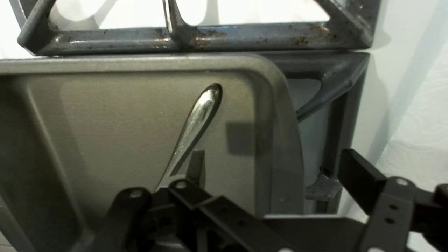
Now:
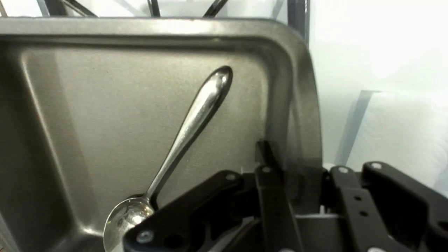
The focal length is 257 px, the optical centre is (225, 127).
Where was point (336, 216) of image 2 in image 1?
on the gripper
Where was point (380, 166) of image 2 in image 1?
moved
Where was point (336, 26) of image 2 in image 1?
out of view
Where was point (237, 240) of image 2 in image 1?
on the gripper
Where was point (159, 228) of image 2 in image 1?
on the gripper
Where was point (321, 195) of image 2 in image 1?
on the gripper
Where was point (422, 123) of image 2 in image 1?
out of view
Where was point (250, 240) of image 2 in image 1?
on the gripper
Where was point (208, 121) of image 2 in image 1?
moved
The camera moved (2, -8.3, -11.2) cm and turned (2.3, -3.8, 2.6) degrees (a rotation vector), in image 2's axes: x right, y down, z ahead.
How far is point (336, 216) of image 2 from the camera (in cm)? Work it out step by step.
Match in image 1: it moves with the camera, so can't triangulate
Depth: about 8.8 cm
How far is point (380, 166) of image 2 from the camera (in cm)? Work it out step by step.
Match in image 1: it moved, so can't triangulate
Depth: about 12.3 cm
